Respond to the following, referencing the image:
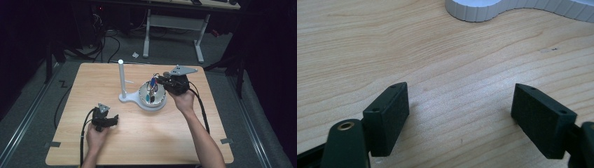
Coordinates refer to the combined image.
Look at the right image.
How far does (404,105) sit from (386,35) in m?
0.090

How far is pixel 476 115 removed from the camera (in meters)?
0.104

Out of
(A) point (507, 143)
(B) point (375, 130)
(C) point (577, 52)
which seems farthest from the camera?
(C) point (577, 52)

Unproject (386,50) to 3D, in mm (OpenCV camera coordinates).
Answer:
(-55, -32, 141)

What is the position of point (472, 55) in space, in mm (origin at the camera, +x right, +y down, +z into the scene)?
(24, -26, 135)

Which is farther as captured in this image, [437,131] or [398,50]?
[398,50]

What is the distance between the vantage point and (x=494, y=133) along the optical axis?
9.7cm

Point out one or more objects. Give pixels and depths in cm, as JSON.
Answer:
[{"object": "table", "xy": [437, 60], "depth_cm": 13.3}]

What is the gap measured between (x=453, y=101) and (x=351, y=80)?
0.277ft

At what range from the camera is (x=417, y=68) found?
129 mm

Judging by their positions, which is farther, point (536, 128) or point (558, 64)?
point (558, 64)

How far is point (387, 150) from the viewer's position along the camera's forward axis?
7.3cm

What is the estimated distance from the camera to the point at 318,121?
10.3cm

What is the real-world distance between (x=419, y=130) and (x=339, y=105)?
0.062 m

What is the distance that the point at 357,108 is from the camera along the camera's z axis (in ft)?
0.358

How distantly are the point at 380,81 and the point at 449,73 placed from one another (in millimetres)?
56

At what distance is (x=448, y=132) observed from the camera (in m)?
0.098

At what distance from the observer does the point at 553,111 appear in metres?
0.071
